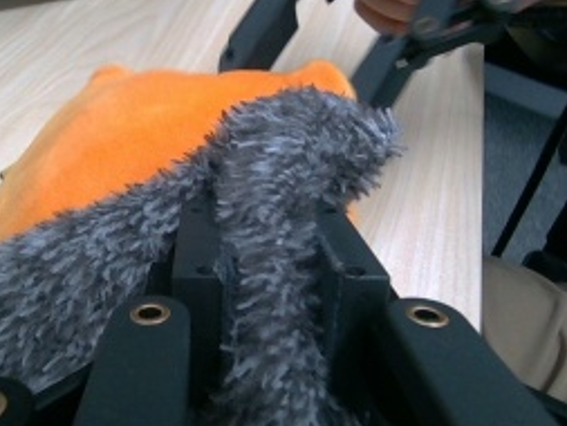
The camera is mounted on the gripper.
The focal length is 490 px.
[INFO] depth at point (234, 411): 71 mm.
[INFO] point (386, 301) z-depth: 77 mm.
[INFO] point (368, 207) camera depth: 266 mm.
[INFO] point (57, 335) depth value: 80 mm.
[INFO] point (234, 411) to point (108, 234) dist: 39 mm.
